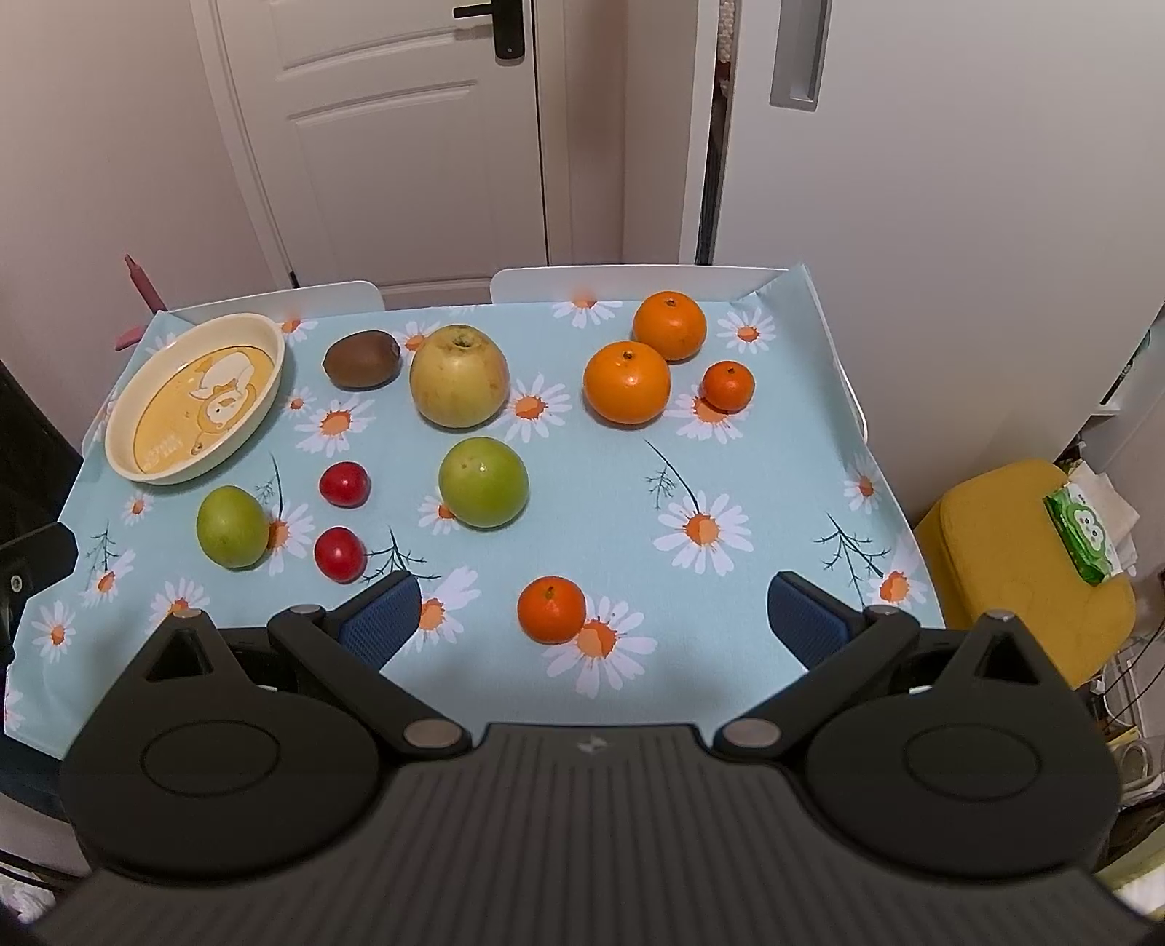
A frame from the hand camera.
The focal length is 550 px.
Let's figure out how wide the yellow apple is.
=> I'd say 2.8 inches.
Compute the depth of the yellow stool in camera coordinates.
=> Depth: 26.3 inches.
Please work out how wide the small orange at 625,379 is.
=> About 2.3 inches across.
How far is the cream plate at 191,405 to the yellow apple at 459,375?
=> The distance is about 11.3 inches.
